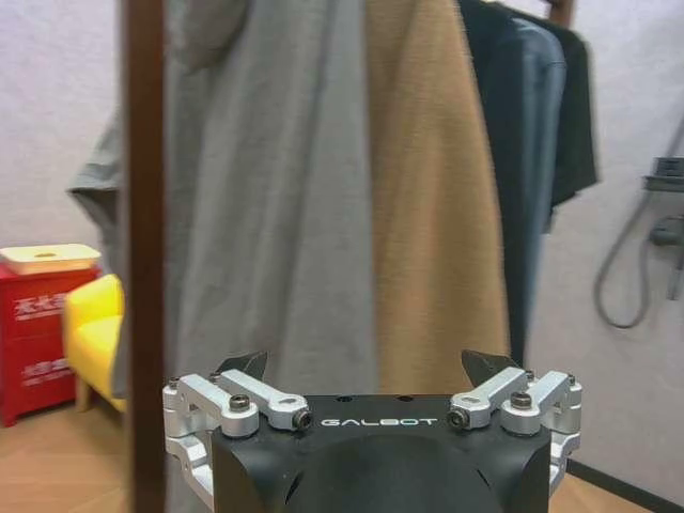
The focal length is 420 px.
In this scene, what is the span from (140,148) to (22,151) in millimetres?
1751

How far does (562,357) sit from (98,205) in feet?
5.444

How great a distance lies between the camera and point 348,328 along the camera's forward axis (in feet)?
0.884

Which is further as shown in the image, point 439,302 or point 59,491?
point 59,491

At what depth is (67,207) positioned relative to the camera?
1604mm

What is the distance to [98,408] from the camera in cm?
166.8

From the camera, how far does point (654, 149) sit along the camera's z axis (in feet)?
4.455

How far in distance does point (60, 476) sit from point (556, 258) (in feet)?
6.162

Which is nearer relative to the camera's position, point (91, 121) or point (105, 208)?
point (105, 208)

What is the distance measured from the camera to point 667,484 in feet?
4.702

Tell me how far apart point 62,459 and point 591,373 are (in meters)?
1.895

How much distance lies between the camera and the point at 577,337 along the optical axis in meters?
1.538

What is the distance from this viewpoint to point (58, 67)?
1.655 meters

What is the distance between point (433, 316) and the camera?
29.8cm

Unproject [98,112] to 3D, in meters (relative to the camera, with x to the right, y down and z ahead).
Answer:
(-1.037, -0.634, 1.768)

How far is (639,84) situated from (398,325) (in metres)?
1.546

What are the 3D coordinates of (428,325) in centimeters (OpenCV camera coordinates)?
(5.9, 4.4, 29.8)

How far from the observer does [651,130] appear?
1.360m

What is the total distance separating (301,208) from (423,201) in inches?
3.23

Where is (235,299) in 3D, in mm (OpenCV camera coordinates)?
(-78, 27, 302)

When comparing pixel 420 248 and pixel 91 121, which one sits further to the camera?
pixel 91 121
